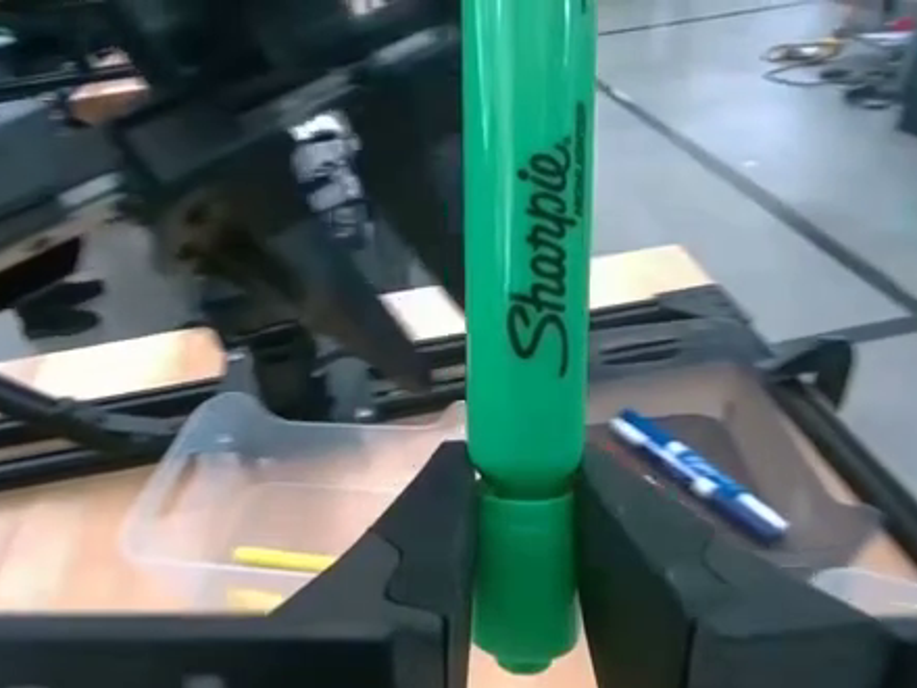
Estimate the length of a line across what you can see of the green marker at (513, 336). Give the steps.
Real span ≈ 1.6 cm
Edge pixels: (467, 336), (588, 336)
Span in the image = 588 - 467 = 121 px
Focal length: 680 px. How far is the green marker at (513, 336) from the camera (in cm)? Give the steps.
Depth = focal length · real span / span in the image = 680 · 1.6 / 121 = 9.0 cm
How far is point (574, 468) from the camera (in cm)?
9.3
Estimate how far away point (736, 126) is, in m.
3.211
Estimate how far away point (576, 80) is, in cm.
8.3
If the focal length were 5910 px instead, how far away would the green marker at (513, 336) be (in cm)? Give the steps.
Depth = focal length · real span / span in the image = 5910 · 1.6 / 121 = 78.1 cm
